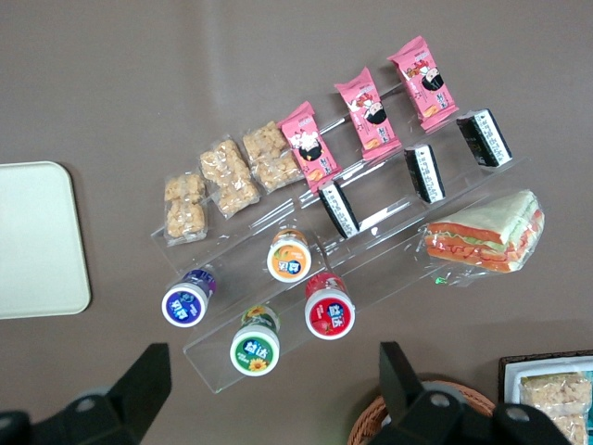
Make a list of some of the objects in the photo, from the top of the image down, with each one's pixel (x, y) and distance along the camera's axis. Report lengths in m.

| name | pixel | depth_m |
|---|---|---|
| pink snack packet | [415, 65] | 0.506 |
| pink snack packet | [362, 99] | 0.511 |
| pink snack packet | [312, 154] | 0.523 |
| wrapped sandwich | [499, 235] | 0.353 |
| clear acrylic display stand | [374, 264] | 0.618 |
| white plastic tray | [44, 272] | 0.617 |
| blue-lidded small bottle | [185, 303] | 0.451 |
| white plastic tray | [514, 373] | 0.616 |
| brown wicker basket | [368, 424] | 0.620 |

